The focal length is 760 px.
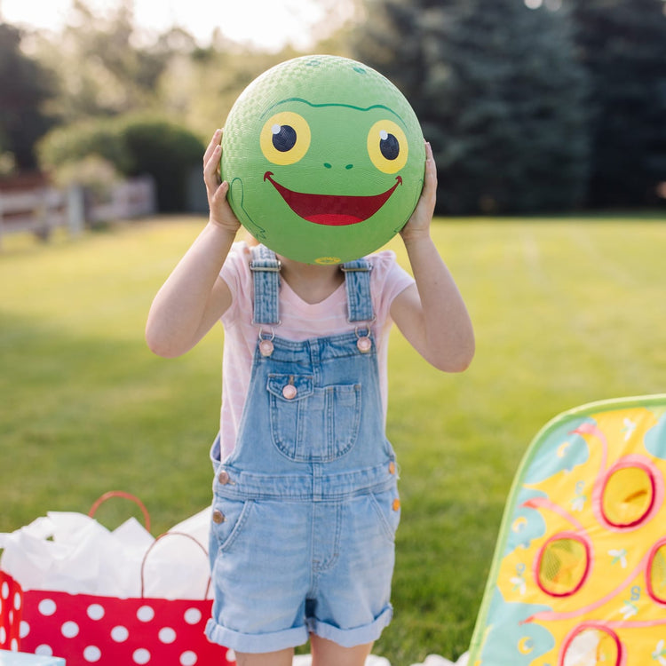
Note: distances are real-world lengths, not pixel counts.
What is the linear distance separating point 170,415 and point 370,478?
10.2 ft

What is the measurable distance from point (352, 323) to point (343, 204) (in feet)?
1.09

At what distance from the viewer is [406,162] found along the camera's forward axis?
4.71 ft

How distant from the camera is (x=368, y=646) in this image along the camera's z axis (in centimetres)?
170

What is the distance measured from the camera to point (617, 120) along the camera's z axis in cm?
2402

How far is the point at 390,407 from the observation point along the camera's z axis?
476cm

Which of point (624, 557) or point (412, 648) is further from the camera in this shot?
point (412, 648)

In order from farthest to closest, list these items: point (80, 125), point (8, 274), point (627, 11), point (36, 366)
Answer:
point (627, 11)
point (80, 125)
point (8, 274)
point (36, 366)

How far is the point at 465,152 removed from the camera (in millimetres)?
20203

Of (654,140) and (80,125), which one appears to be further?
(654,140)

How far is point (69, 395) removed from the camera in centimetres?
491

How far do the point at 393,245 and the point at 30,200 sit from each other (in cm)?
829

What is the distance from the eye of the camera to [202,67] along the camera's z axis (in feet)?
106

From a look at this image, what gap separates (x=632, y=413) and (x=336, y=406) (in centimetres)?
93

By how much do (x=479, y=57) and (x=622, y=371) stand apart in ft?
54.2

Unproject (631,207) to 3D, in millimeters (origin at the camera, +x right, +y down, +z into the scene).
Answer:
(9692, -4076, 24797)

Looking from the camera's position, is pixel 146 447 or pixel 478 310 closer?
pixel 146 447

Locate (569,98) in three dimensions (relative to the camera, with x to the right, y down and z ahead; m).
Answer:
(6.71, -6.66, 21.67)

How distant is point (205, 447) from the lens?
4.10 m

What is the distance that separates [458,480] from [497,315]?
3.89m

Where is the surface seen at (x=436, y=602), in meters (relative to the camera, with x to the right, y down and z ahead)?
(0.36, 0.94, 2.68)

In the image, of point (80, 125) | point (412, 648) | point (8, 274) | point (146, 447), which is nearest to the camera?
point (412, 648)

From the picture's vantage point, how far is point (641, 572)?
191 cm
